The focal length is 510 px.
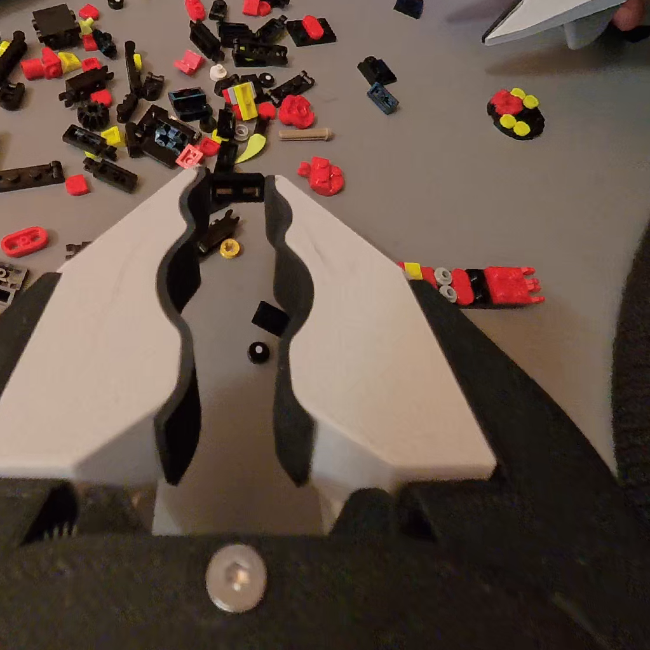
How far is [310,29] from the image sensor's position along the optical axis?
0.249 metres

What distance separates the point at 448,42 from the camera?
0.292 meters

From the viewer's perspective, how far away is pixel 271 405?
19.0 centimetres

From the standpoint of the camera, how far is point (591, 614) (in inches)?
2.47

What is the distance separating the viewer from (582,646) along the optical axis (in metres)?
0.057

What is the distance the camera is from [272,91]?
230mm

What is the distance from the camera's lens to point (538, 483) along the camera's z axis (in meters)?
0.073

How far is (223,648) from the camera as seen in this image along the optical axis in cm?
5.1

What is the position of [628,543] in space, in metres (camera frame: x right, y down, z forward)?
(0.032, 0.022, 0.069)

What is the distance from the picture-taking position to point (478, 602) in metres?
0.058

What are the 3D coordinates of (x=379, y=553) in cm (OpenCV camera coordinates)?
(0.4, 2.2, 5.9)
